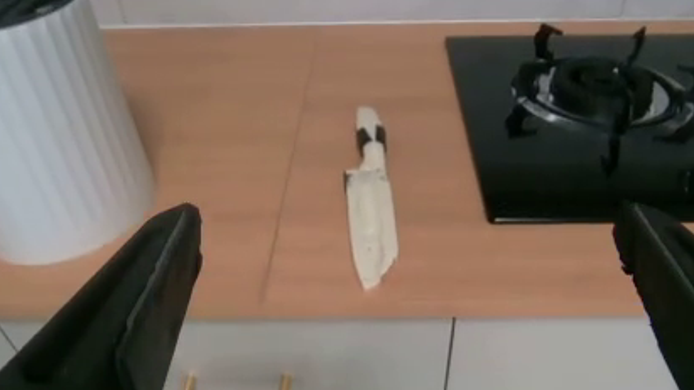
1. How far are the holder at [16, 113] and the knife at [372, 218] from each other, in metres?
0.281
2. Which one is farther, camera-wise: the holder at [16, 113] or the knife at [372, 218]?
knife
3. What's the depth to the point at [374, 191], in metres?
0.516
